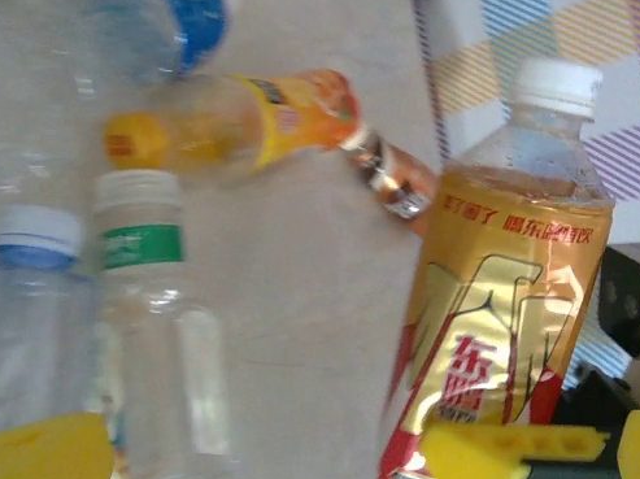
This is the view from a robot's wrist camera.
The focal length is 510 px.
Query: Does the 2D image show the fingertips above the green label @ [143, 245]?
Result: no
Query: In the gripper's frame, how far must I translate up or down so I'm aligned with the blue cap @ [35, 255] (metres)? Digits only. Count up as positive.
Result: -0.021
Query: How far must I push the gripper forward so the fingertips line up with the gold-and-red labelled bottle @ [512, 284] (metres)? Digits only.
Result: 0.084
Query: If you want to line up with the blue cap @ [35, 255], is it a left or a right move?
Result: left
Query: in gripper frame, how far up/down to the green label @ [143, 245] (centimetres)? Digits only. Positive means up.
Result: -3.4
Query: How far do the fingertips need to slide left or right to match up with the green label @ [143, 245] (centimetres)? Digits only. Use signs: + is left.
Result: 10.3
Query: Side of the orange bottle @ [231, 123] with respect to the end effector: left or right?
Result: left
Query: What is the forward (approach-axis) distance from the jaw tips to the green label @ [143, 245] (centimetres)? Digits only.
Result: 15.0
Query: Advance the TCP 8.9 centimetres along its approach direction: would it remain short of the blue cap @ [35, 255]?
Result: yes
